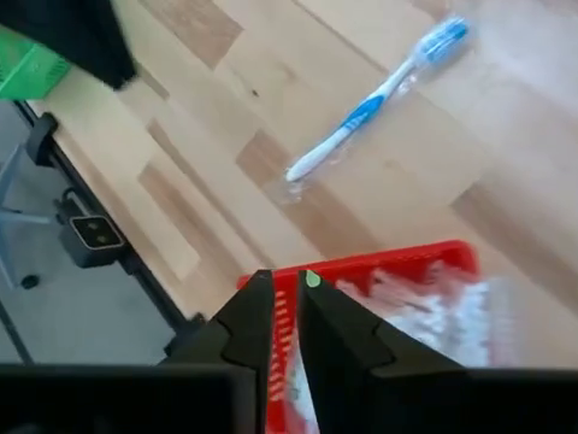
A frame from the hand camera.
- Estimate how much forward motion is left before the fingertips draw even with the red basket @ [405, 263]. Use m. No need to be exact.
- 0.11 m
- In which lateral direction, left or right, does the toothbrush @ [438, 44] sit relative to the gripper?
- Right
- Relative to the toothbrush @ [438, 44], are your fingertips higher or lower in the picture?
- Lower
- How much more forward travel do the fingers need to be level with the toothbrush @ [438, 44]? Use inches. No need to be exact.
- 8 in
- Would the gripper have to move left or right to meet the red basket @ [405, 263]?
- Right
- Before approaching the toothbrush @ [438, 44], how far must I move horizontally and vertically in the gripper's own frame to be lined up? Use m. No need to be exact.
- Right by 0.12 m / up by 0.08 m
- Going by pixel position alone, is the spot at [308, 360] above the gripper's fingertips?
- No
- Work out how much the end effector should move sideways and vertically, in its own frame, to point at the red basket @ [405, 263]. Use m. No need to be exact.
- Right by 0.08 m / down by 0.05 m
